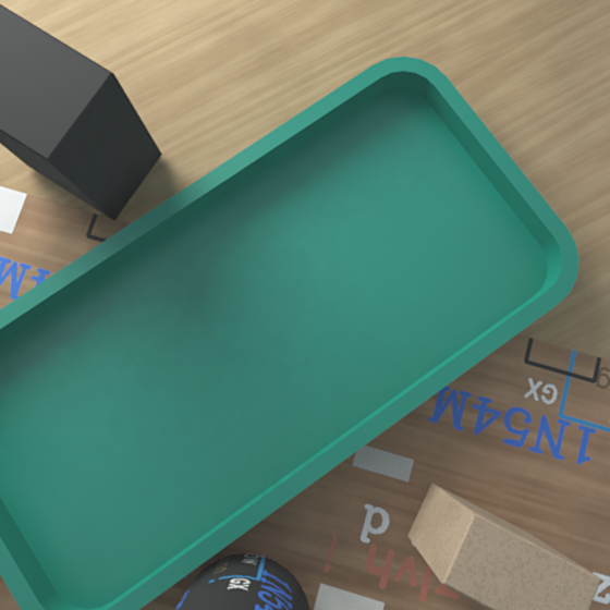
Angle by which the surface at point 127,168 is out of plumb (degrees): 0
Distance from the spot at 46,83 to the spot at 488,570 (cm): 26.6
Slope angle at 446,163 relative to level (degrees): 0
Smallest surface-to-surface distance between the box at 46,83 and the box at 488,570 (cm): 22.2
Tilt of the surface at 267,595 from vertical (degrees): 0
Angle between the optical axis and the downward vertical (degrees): 9
